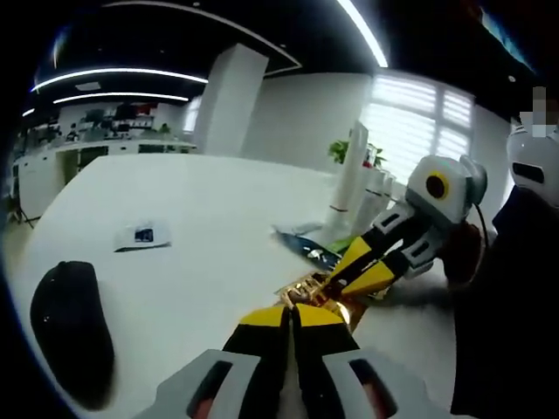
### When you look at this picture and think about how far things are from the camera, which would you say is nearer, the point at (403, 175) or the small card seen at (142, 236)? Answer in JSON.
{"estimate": "small card seen at (142, 236)"}

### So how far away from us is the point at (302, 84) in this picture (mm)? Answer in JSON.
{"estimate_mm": 2788}

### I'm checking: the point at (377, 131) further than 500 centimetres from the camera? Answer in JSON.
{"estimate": false}

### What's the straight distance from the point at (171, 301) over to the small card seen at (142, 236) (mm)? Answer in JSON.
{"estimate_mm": 96}

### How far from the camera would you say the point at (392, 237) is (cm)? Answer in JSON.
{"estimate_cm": 17.9}

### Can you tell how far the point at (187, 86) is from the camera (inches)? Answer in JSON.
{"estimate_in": 147.3}

